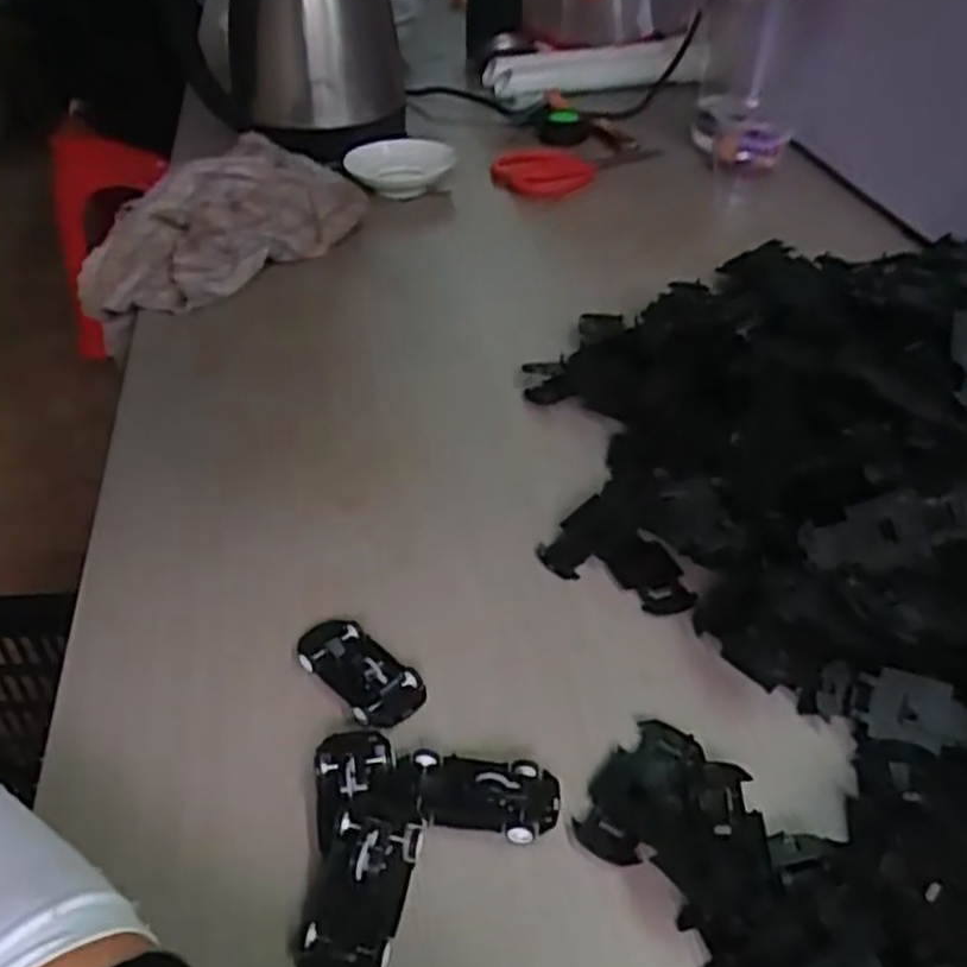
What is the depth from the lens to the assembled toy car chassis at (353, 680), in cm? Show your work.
Opposite edges: (314, 625), (409, 718)
Physical size across the view ≈ 5.7 cm
Size in the image = sqrt((409 - 314)^2 + (718 - 625)^2) = 133 px
Focal length ≈ 900 px
Depth = focal length * physical size / size in the image = 900 * 5.7 / 133 = 38.6 cm
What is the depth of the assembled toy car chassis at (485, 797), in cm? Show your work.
Opposite edges: (418, 792), (560, 805)
Physical size across the view ≈ 5.3 cm
Size in the image = sqrt((560 - 418)^2 + (805 - 792)^2) = 143 px
Depth = focal length * physical size / size in the image = 900 * 5.3 / 143 = 33.4 cm
